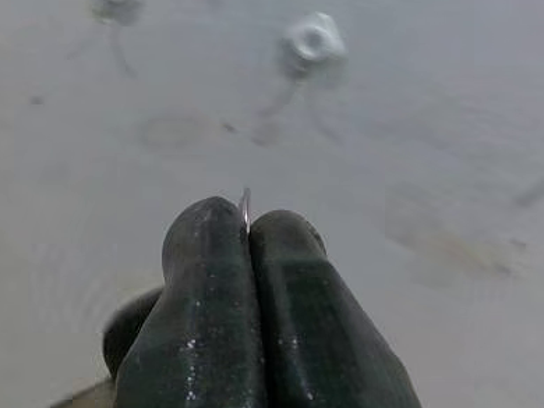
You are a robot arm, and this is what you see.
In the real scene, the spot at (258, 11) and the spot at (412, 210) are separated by 23 cm, point to point.
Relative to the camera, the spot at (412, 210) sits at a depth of 52 cm.
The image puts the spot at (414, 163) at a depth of 52 cm.
